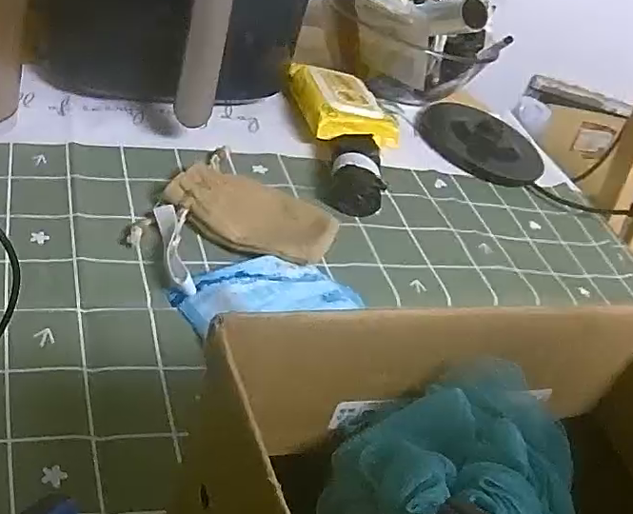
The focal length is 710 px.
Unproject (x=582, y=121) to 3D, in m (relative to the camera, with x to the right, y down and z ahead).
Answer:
(0.493, -0.261, 1.239)

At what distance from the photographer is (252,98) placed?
2.291 ft

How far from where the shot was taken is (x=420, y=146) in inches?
29.81

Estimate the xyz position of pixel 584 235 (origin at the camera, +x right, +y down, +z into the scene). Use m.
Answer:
(0.292, -0.029, 0.735)

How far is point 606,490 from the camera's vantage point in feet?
1.201

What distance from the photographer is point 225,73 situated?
0.652 metres

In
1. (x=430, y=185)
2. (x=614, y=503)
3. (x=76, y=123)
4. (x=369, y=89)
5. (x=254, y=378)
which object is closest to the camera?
(x=254, y=378)

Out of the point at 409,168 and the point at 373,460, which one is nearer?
the point at 373,460

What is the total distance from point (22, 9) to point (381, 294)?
36.1cm

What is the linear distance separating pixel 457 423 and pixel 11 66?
458 mm

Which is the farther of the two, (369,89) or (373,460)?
(369,89)

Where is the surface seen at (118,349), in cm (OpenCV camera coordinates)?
(-12.4, 5.7, 42.8)

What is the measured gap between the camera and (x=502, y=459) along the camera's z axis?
0.255 meters

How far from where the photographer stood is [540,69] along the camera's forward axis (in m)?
1.194

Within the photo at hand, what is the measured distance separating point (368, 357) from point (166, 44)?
0.430 meters

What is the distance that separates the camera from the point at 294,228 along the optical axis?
22.09 inches

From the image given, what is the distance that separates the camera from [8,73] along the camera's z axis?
0.528m

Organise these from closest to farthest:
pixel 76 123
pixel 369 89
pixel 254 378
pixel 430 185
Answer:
pixel 254 378 < pixel 76 123 < pixel 430 185 < pixel 369 89

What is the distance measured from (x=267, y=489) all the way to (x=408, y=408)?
0.096 meters

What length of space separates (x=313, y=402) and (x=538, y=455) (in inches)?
3.72

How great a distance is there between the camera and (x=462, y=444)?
0.262 meters

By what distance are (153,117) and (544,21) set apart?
0.778 m

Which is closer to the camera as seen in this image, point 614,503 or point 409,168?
point 614,503
